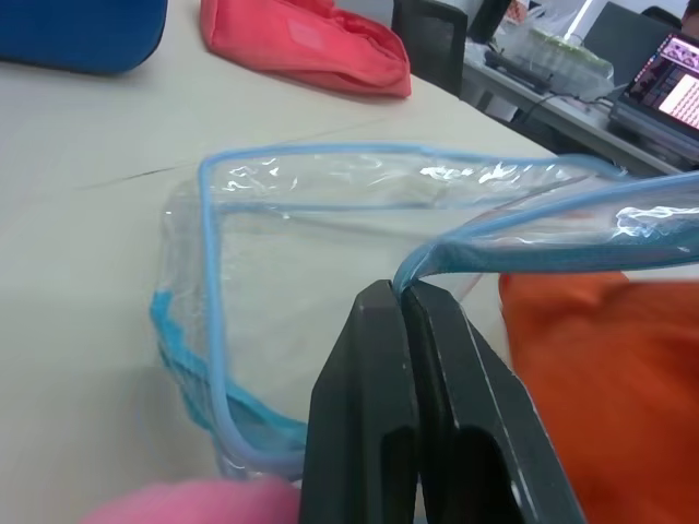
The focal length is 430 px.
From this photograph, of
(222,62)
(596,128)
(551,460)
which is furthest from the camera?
(596,128)

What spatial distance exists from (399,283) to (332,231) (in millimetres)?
154

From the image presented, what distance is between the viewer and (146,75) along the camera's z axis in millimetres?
320

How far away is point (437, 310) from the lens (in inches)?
2.96

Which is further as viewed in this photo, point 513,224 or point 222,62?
point 222,62

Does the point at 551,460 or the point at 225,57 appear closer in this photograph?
the point at 551,460

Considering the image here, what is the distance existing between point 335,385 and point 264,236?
0.158 m

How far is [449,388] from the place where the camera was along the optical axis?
0.201 feet

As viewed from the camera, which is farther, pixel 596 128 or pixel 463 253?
pixel 596 128

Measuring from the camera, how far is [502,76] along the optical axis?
1.027m

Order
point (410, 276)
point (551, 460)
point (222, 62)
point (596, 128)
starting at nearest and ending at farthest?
point (551, 460)
point (410, 276)
point (222, 62)
point (596, 128)

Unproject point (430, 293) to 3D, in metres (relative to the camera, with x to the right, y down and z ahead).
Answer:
(0.015, 0.006, 0.081)

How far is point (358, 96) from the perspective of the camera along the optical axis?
0.485 meters

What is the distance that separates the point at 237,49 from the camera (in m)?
0.414

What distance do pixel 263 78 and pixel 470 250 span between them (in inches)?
15.51

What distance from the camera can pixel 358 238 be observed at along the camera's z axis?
9.46 inches

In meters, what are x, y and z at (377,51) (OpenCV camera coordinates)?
(0.037, -0.278, 0.560)

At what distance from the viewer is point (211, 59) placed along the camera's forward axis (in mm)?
404

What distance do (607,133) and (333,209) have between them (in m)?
0.976

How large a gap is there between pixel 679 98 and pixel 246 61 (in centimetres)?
115.4

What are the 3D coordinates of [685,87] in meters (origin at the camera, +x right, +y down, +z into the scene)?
(0.840, -0.440, 1.058)

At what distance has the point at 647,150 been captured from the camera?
0.981 meters
